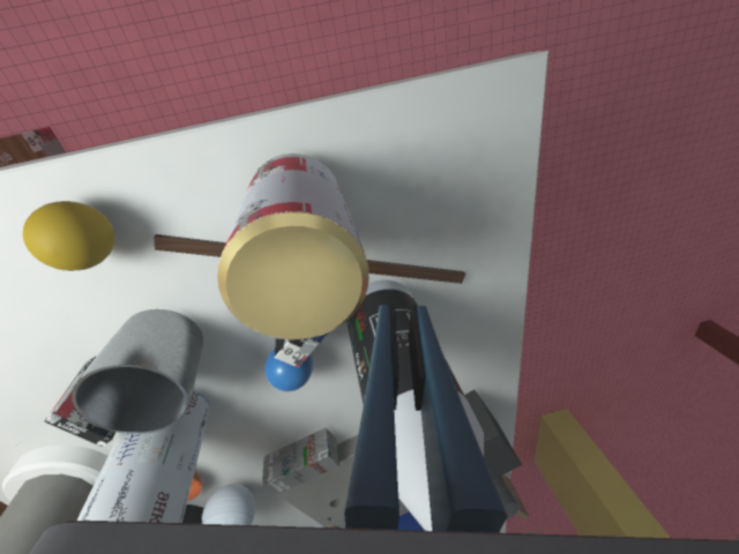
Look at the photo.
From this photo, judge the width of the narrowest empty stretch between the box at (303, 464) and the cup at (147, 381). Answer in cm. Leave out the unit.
16
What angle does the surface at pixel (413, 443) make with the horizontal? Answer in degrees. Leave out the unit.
64
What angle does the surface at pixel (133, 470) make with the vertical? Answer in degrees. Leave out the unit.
0
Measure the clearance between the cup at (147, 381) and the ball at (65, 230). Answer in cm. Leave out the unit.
5
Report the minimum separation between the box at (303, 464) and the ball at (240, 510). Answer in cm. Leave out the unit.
3
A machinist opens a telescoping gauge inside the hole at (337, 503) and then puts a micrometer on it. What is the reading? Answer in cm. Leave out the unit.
2
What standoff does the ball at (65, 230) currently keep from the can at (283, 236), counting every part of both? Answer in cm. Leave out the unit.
9
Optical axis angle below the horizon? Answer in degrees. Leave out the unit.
57
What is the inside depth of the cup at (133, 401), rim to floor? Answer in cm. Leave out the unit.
6
